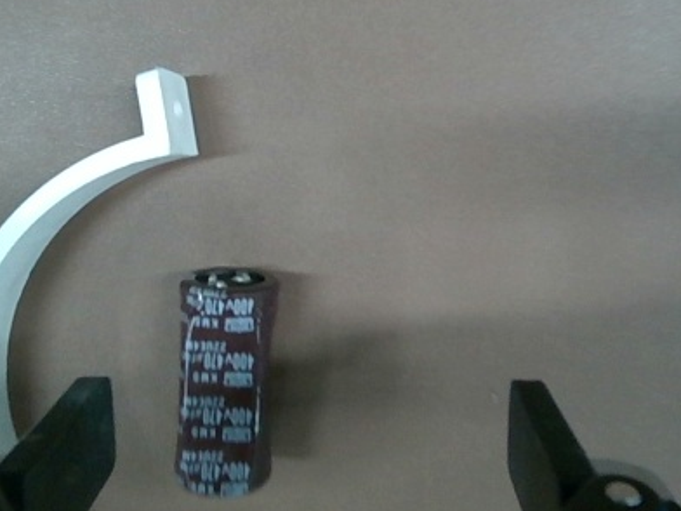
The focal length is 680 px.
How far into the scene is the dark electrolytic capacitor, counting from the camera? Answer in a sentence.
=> I'd estimate 18.9 centimeters.
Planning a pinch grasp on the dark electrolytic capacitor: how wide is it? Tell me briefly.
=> 2.4 centimeters, roughly.
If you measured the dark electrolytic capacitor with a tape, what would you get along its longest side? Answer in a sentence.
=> I'd put the dark electrolytic capacitor at 6.5 centimeters.
